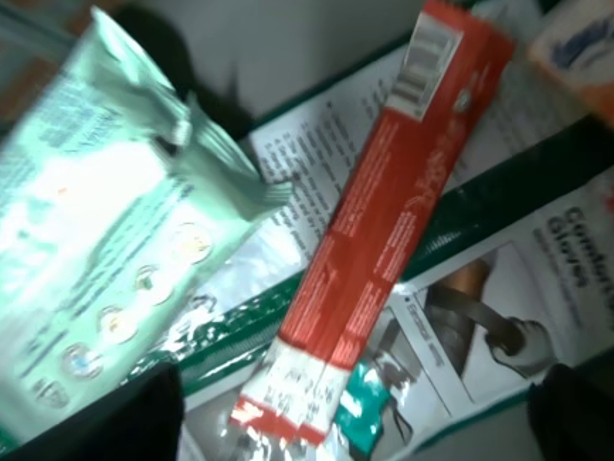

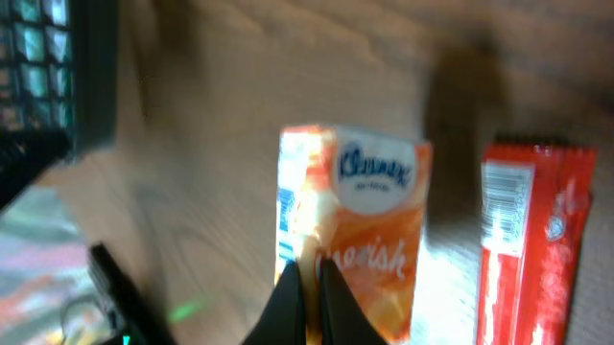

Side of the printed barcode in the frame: right.
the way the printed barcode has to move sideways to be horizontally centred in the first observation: left.
